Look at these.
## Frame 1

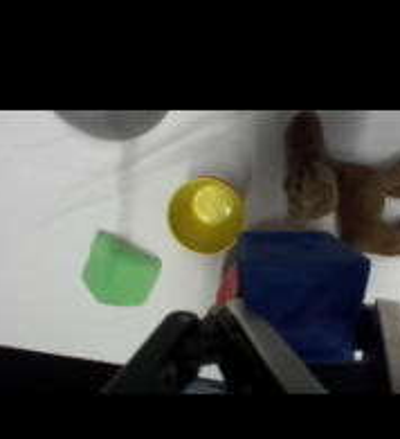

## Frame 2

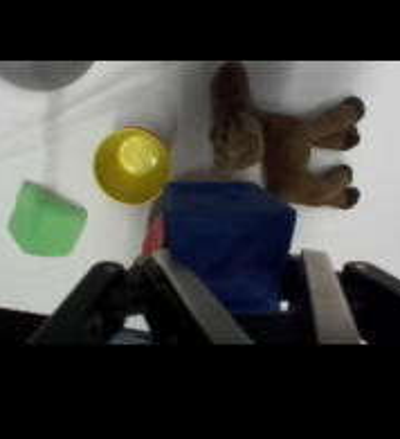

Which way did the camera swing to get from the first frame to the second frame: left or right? Right.
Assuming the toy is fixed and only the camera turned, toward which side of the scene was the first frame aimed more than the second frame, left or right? Left.
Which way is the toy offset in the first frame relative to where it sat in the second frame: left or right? Right.
